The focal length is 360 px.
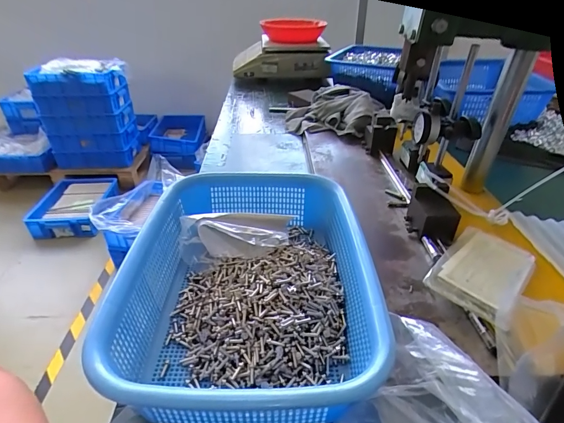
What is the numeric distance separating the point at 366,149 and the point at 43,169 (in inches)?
84.39

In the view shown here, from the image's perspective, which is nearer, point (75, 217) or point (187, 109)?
point (75, 217)

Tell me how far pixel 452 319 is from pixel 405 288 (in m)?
0.050

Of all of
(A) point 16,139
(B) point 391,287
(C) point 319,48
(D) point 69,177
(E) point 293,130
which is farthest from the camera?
(A) point 16,139

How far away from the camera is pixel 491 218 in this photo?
17.30 inches

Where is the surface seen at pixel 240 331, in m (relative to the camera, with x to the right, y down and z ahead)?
(-0.035, 0.100, 0.294)

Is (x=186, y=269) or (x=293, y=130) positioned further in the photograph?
(x=293, y=130)

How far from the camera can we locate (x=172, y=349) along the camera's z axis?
0.311 m

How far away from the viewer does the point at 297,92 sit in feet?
3.078

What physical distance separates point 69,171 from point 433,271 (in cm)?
221.7

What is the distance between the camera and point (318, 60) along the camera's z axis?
3.407 ft

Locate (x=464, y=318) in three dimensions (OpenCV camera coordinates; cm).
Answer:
(16.6, 9.7, 32.3)

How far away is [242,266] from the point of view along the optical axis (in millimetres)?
347

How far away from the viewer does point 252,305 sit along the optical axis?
309mm

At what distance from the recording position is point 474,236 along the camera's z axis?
407 millimetres

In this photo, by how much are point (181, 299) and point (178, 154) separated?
205.4 cm

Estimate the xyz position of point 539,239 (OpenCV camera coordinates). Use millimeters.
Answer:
(311, 34, 428)

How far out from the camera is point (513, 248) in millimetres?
396

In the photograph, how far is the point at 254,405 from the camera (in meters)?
0.202

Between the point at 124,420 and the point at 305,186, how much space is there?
0.964 feet

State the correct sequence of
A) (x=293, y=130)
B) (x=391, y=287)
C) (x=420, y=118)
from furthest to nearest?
(x=293, y=130)
(x=420, y=118)
(x=391, y=287)

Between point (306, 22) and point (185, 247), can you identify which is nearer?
point (185, 247)
